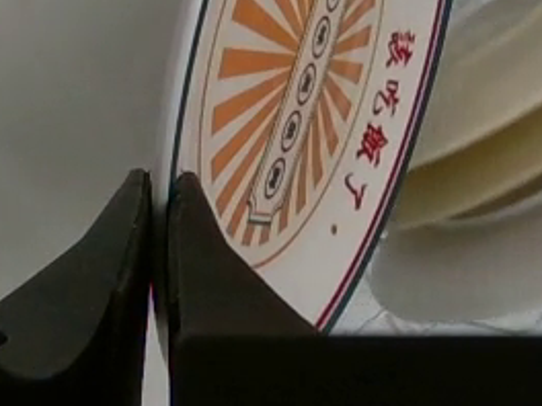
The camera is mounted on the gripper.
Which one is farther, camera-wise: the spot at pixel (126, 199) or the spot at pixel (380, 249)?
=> the spot at pixel (380, 249)
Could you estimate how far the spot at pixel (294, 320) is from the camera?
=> about 8.2 cm
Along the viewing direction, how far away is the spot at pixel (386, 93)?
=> about 26.0 cm
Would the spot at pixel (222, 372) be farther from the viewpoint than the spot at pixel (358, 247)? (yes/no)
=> no
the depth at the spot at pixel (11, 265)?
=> about 35.7 cm
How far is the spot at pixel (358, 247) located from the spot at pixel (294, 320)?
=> about 18.1 cm
